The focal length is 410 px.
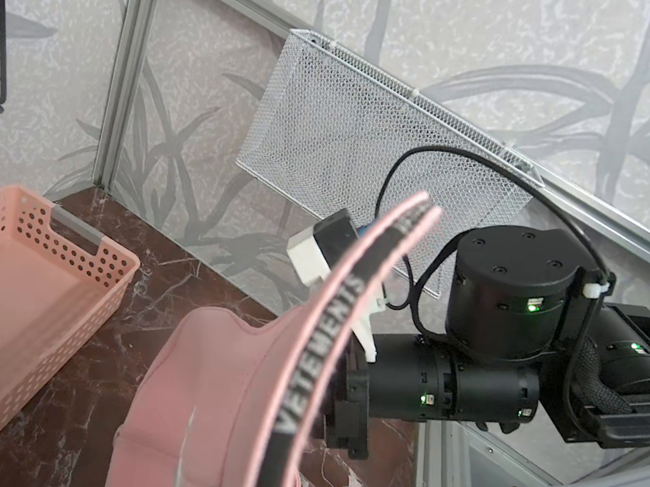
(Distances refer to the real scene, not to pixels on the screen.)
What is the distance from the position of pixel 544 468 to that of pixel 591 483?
0.395m

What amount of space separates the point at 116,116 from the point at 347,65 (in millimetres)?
415

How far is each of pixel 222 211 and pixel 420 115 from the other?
36.4 cm

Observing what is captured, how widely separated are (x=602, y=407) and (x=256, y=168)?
1.523ft

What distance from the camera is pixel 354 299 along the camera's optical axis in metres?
0.068

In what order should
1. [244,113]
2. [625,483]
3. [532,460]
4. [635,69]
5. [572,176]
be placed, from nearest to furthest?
[625,483] → [635,69] → [572,176] → [244,113] → [532,460]

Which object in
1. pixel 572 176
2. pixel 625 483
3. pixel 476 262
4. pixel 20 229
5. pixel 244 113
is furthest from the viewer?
pixel 244 113

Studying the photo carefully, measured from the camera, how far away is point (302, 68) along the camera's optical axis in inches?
25.04

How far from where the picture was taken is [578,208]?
633 millimetres

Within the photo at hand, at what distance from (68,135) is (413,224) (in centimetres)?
75.7

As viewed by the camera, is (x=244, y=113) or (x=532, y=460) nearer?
(x=244, y=113)

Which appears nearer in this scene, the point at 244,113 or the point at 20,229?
the point at 20,229

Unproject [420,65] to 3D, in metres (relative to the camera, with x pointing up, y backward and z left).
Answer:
(0.227, -0.641, -0.121)

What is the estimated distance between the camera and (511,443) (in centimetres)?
79.6

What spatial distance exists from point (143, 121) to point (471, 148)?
0.549 m

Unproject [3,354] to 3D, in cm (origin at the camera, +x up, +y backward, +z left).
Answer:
(-11.7, -39.1, 36.2)

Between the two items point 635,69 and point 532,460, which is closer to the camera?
point 635,69

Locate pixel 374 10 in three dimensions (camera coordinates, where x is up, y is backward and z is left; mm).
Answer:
(298, -629, -58)

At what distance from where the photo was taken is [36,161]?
0.607 meters

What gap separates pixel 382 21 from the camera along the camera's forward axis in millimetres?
632

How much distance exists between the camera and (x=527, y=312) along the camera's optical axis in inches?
9.98

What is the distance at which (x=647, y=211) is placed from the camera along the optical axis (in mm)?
647

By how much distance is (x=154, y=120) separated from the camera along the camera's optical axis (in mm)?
736
